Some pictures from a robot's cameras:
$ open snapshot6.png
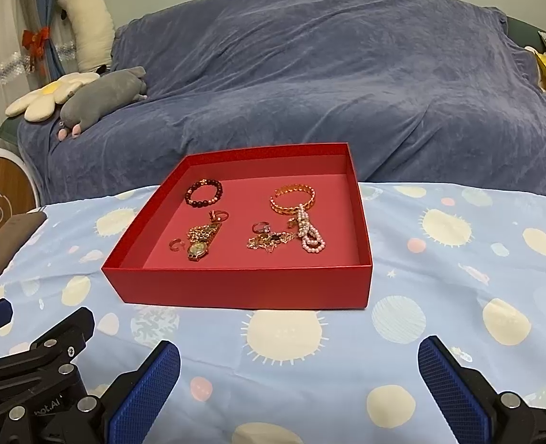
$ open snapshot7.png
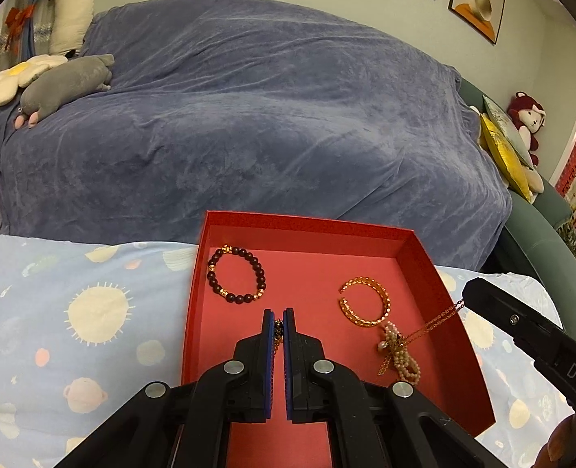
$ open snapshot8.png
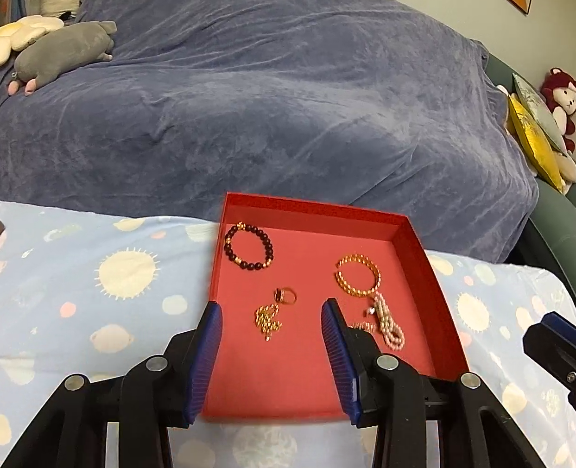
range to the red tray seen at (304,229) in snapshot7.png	26.4 centimeters
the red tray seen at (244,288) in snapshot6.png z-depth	22.7 centimeters
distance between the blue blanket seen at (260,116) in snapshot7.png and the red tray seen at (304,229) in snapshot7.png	48.8 centimeters
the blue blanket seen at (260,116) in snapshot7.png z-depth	62.7 centimeters
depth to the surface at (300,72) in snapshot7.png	83.5 centimeters
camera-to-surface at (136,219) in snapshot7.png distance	64.1 centimeters
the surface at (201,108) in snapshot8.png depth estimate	64.9 centimeters
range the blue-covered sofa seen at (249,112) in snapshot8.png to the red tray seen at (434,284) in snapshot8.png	58.3 centimeters
